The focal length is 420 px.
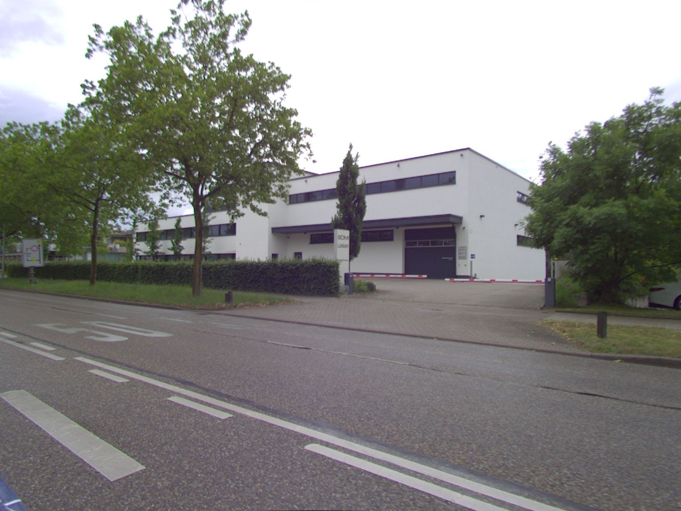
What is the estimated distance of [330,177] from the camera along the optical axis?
38.4 meters

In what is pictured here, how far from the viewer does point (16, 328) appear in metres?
9.62

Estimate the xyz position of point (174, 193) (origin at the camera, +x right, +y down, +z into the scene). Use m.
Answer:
(-8.45, -3.07, 21.10)

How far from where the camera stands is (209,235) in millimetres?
47357

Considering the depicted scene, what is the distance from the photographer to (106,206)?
91.5ft

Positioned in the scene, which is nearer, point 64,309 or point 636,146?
point 636,146

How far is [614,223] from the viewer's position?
12.5m

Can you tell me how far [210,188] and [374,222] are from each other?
54.7ft

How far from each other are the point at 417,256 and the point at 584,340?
24293mm

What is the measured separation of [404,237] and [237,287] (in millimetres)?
15326

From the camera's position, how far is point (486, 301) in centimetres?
1791

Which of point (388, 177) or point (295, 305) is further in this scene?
point (388, 177)

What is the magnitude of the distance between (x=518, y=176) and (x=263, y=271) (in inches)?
1091

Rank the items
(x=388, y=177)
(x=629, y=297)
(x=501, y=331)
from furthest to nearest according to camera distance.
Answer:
(x=388, y=177)
(x=629, y=297)
(x=501, y=331)

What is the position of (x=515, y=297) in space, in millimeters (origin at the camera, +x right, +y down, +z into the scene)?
(7770, 1841, 19488)

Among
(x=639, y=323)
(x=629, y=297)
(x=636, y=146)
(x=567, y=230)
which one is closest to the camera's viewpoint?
(x=639, y=323)

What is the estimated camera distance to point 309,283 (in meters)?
20.4

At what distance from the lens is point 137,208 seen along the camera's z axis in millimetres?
26172

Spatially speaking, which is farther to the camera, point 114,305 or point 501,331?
point 114,305

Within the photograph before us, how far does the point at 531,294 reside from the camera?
2096 centimetres

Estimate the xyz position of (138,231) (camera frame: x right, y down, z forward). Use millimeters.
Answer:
(-29727, -3513, 60719)

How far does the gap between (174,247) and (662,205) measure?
4817cm

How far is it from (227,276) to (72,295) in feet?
28.2
